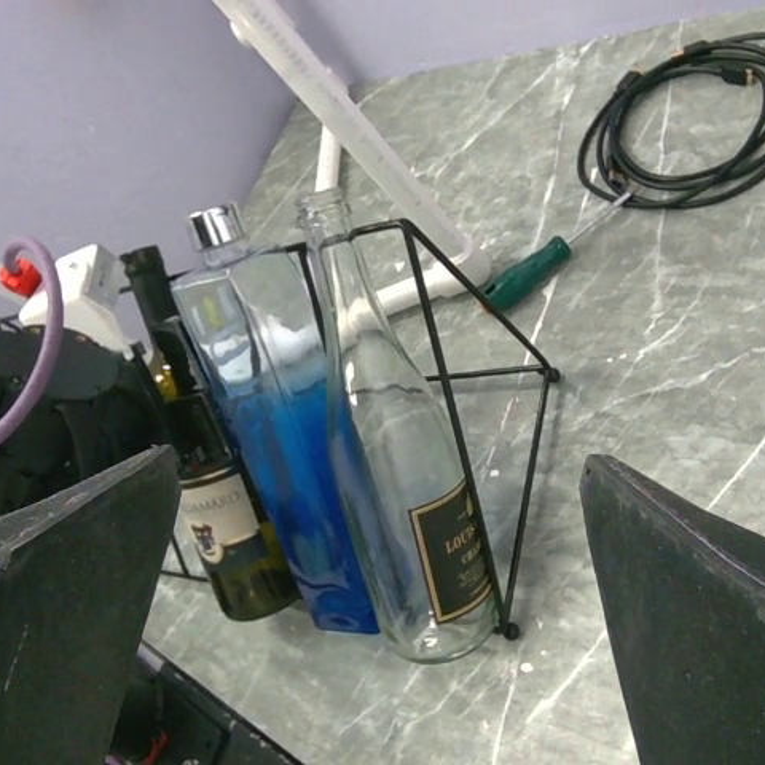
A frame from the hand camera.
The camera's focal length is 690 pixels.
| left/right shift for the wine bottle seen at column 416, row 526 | right by 1.3 cm |
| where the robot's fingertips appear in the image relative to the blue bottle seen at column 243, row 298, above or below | below |
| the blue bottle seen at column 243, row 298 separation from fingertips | 31.0 cm |
